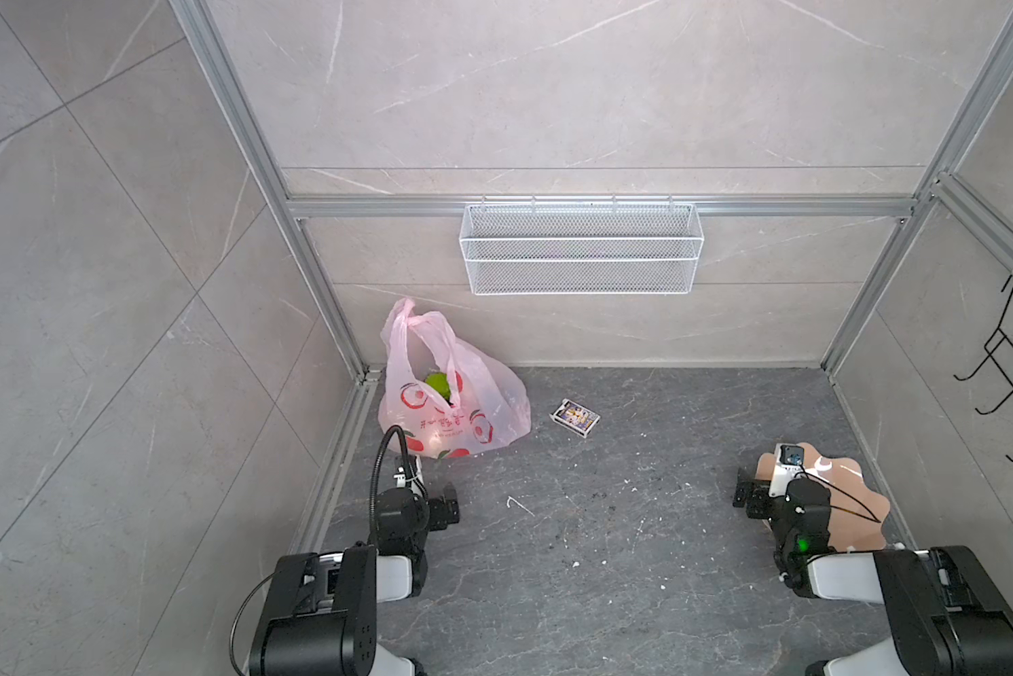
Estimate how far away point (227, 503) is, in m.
0.799
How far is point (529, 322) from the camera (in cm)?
117.1
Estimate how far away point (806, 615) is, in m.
0.866
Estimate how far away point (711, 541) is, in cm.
94.2
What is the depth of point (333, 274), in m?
1.072
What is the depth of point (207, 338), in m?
0.762
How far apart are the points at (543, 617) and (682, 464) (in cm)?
42.2
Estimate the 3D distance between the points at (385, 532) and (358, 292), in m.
0.617
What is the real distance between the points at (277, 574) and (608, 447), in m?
0.701
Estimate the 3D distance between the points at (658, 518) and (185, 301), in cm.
86.1
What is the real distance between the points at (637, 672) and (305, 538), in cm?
68.8
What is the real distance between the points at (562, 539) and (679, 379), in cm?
50.3
